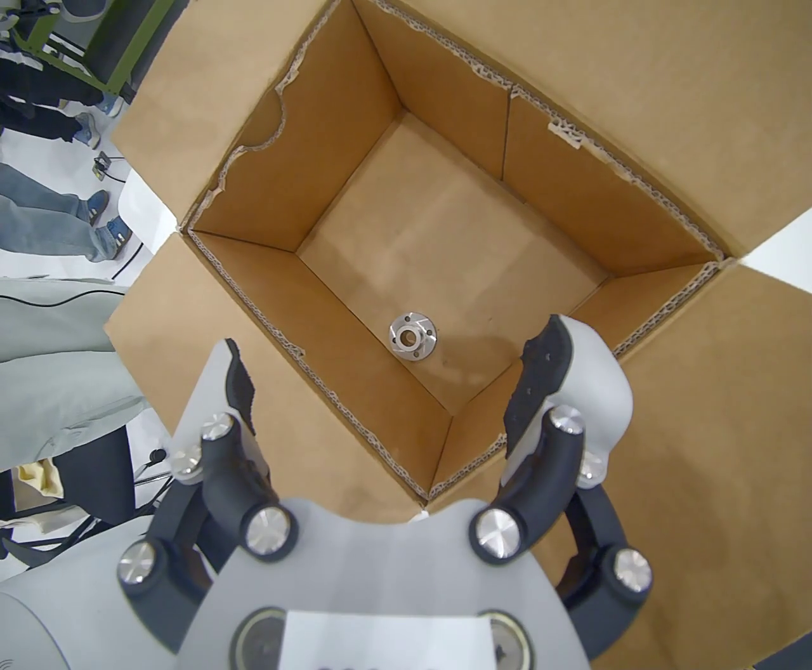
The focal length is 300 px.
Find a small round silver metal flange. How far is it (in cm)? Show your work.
Position in the image: (410, 336)
Edge pixels: (412, 312), (412, 361)
Span in pixels = 361 − 312 = 49 px
Physical span ≈ 5.7 cm
Depth = focal length × physical span / span in pixels = 300 × 5.7 / 49 = 34.9 cm
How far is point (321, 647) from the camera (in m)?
0.043
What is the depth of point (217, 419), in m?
0.082
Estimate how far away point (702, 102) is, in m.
0.118
